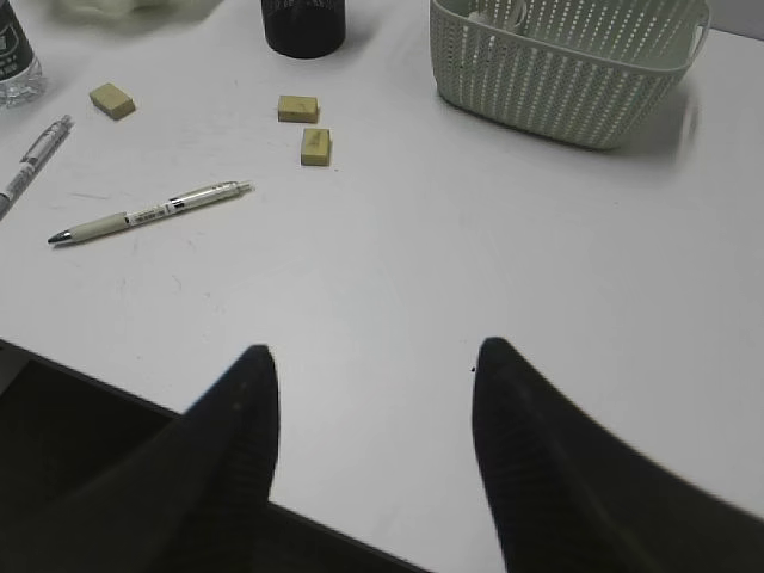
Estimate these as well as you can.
* **fingertips to the basket at (566,71):** 15 inches.
* **fingertips to the pen at (213,193):** 14 inches.
